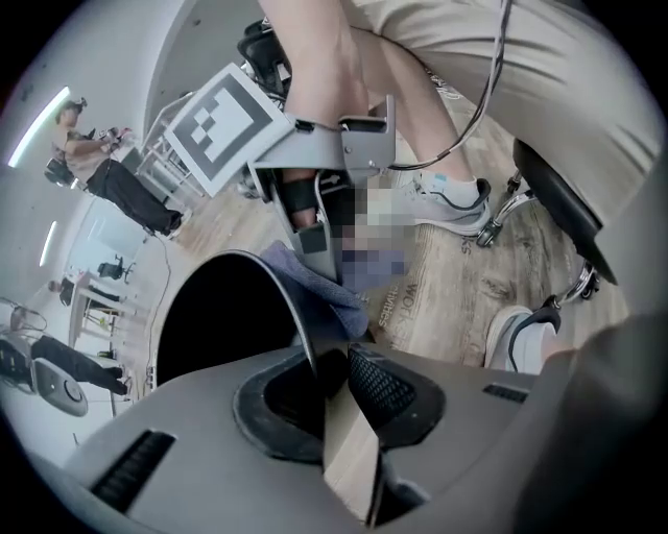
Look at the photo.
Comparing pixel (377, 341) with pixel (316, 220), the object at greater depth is pixel (377, 341).
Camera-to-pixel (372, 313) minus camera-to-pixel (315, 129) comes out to 232 millimeters.
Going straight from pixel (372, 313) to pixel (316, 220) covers 244 millimeters.
